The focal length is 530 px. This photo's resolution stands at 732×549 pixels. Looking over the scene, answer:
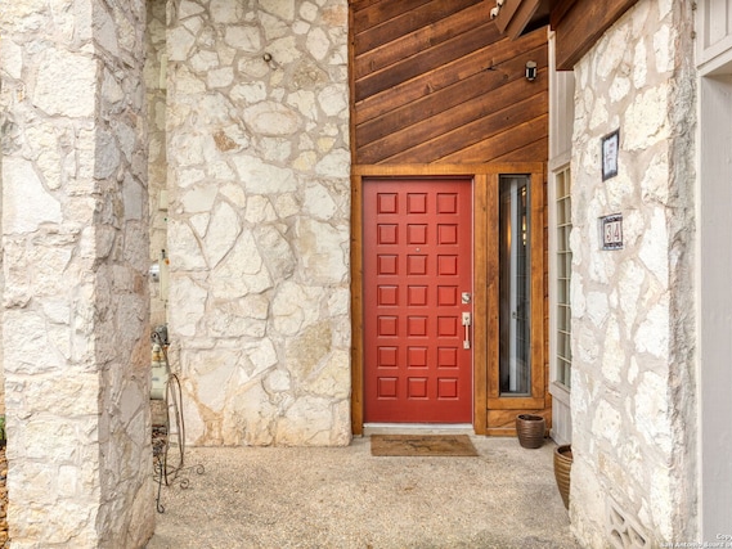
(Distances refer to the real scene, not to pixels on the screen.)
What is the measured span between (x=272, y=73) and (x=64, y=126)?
2.30 metres

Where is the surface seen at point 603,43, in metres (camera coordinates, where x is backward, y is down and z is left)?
(-2.40, -1.03, -1.06)

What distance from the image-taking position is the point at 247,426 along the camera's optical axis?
408 cm

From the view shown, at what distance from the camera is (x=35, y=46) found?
2086 millimetres

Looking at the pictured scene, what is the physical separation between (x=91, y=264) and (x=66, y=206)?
25cm

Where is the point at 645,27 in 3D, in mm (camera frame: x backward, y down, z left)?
(-2020, -927, -1047)

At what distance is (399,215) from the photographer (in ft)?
14.3

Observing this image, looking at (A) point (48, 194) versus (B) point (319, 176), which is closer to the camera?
(A) point (48, 194)

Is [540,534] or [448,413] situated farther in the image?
[448,413]

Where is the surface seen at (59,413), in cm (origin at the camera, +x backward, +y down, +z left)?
(-206, 54, 119)

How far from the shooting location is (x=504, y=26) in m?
3.10

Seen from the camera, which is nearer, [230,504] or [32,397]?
[32,397]

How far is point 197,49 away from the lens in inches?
161

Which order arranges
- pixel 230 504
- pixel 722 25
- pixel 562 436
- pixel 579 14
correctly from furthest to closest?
pixel 562 436 > pixel 230 504 > pixel 579 14 > pixel 722 25

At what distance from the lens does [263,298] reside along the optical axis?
409 cm

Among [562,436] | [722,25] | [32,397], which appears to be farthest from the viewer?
[562,436]

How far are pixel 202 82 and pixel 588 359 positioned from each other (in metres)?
3.35

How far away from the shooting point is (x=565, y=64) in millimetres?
2794

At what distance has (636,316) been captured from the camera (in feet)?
6.86

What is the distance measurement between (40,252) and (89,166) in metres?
0.39

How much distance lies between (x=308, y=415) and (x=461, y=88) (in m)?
2.83

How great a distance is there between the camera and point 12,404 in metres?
2.07

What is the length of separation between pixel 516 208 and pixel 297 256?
70.9 inches
